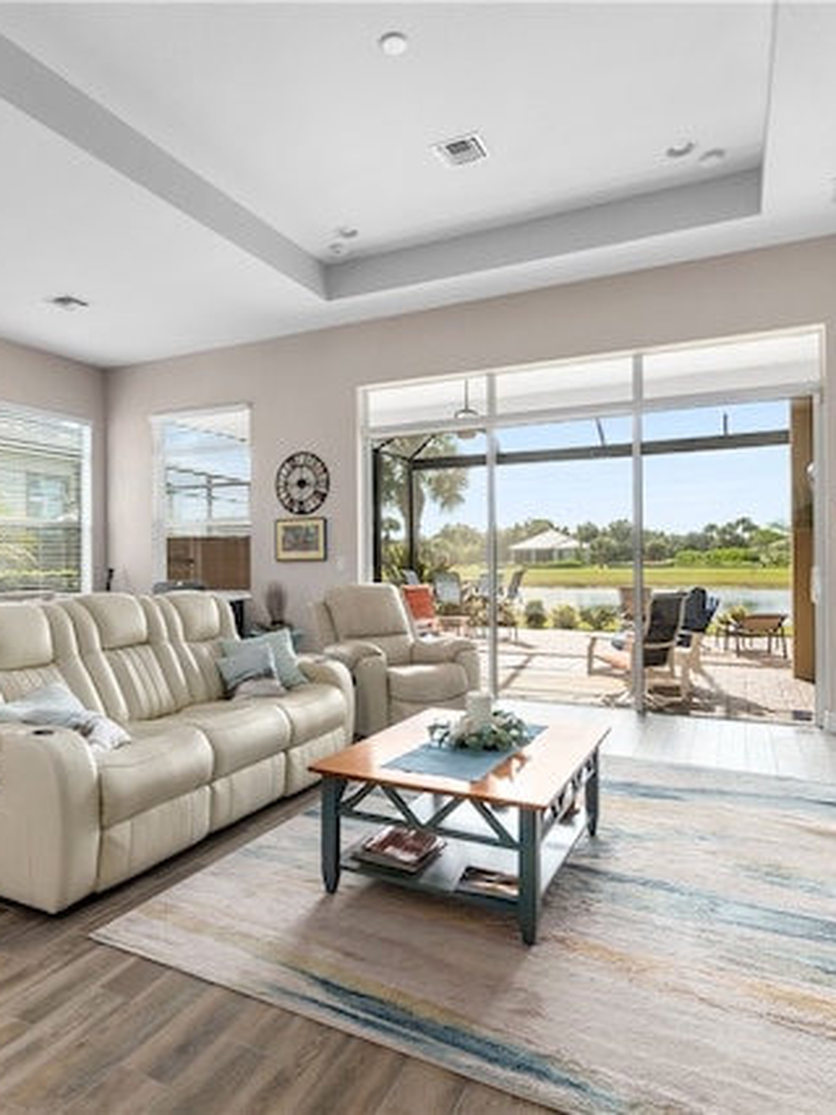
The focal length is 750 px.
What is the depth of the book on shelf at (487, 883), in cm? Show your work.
Edge pixels: (458, 878), (519, 890)
Actual span ≈ 20.3 cm
Apparent span = √((519 − 458)² + (890 − 878)²) = 62 px
Distance = focal length × actual span ÷ apparent span = 750 × 20.3 ÷ 62 = 245.6 cm
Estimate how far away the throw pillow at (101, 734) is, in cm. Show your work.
Edge pixels: (87, 713), (130, 742)
Actual span ≈ 19.8 cm
Apparent span = √((130 − 87)² + (742 − 713)²) = 52 px
Distance = focal length × actual span ÷ apparent span = 750 × 19.8 ÷ 52 = 285.6 cm
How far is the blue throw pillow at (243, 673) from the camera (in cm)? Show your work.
Edge pixels: (218, 675), (273, 658)
Actual span ≈ 29.8 cm
Apparent span = √((273 − 218)² + (675 − 658)²) = 58 px
Distance = focal length × actual span ÷ apparent span = 750 × 29.8 ÷ 58 = 385.3 cm
